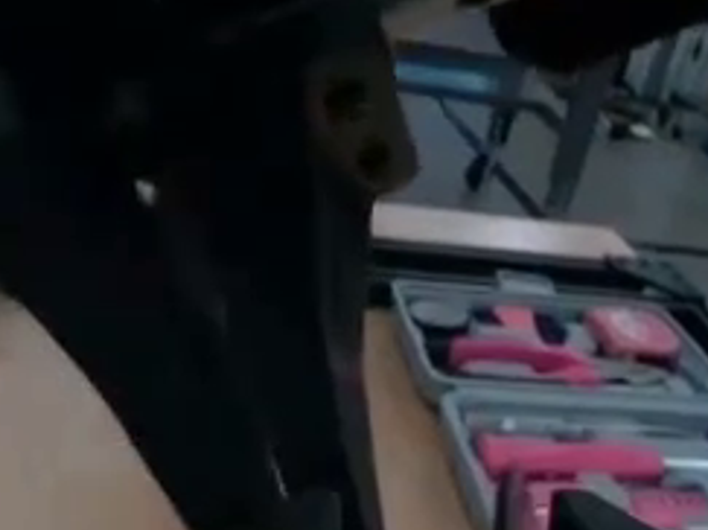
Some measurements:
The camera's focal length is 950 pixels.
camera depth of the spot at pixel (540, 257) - 29.4 inches
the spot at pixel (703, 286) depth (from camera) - 113.7 inches
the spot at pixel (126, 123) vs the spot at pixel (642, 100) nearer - The spot at pixel (126, 123)
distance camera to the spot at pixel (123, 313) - 5.3 inches
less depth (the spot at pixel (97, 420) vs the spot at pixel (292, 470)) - The spot at pixel (292, 470)
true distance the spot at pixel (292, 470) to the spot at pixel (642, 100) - 180.3 inches
